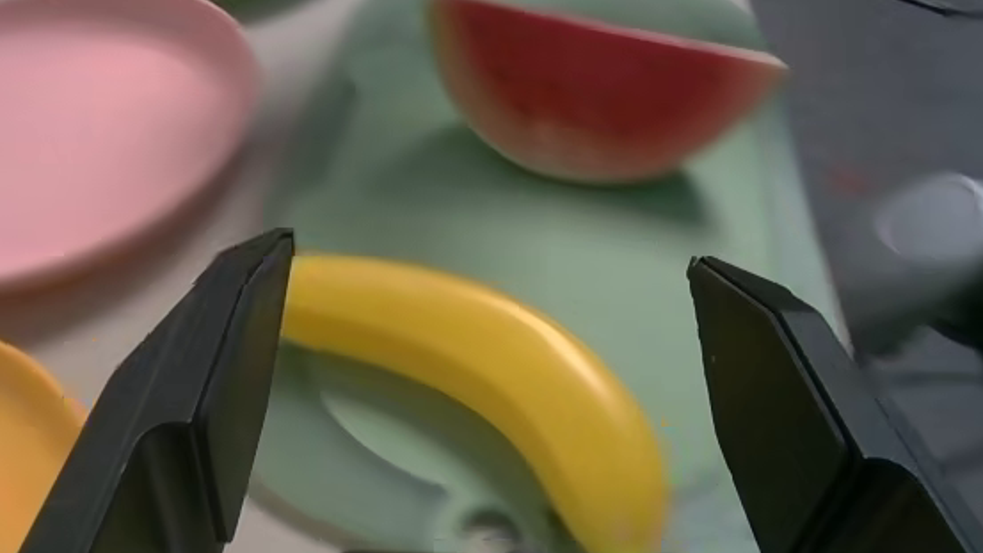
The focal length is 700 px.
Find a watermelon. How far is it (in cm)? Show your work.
Pixel: (585, 102)
Opposite edges: (442, 73), (728, 128)
Apparent size = √((728 − 442)² + (128 − 73)²) = 291 px
Physical size ≈ 10.4 cm
Depth = focal length × physical size / apparent size = 700 × 10.4 / 291 = 25.0 cm
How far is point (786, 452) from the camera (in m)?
0.091
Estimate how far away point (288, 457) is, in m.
0.220
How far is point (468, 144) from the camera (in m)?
0.304
